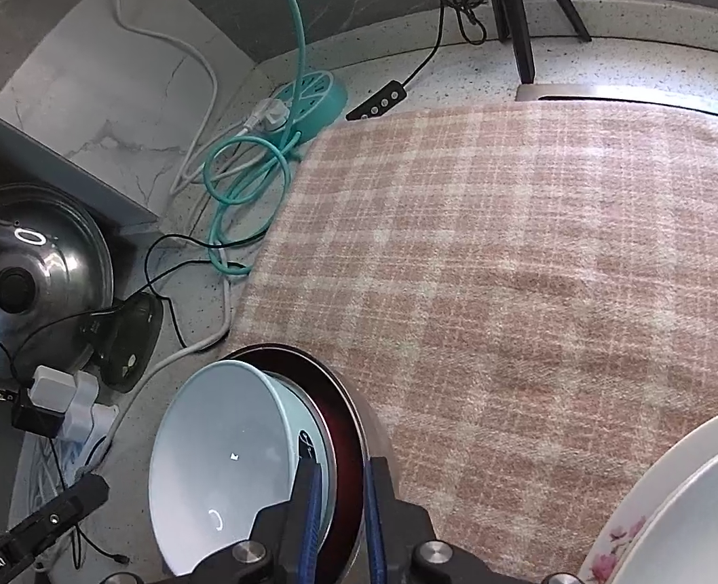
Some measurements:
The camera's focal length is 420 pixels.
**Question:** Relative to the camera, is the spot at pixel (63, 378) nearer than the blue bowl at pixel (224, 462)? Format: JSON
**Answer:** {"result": false}

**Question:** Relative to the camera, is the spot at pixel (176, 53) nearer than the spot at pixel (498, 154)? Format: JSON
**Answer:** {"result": false}

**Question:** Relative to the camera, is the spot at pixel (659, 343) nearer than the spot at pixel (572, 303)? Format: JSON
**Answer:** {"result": true}

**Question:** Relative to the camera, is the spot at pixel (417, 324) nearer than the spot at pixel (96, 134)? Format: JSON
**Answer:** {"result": true}

